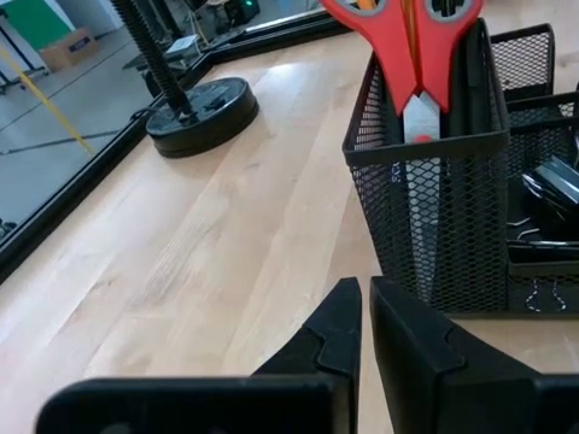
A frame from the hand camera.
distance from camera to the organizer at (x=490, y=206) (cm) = 13.6
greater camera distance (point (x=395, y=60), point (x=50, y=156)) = point (x=50, y=156)
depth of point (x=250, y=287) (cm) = 24.4
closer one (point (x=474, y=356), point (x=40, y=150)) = point (x=474, y=356)
